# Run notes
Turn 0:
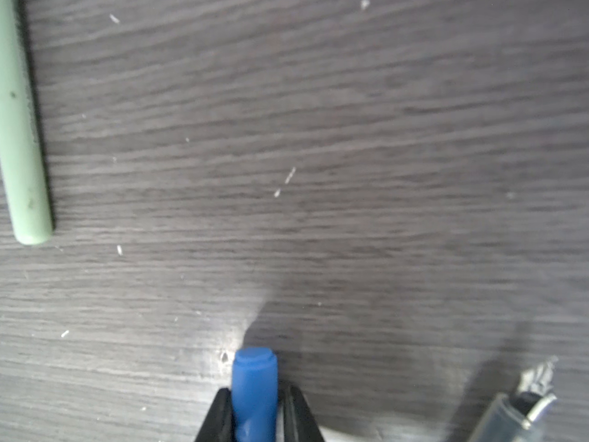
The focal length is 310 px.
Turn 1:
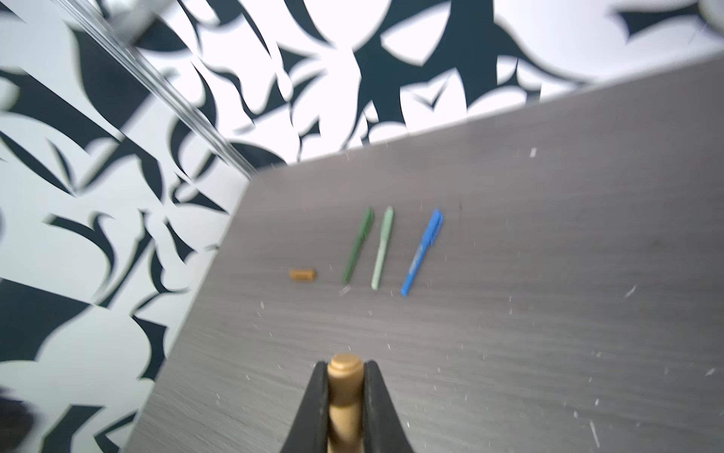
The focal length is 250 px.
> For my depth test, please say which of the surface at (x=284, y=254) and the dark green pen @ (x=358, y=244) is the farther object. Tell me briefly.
The surface at (x=284, y=254), by depth.
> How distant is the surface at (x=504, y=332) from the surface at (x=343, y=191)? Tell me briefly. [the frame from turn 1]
That's roughly 14.8 inches.
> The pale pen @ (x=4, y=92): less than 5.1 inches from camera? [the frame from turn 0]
yes
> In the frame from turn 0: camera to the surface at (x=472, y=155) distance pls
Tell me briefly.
I'd say 3.0 inches.
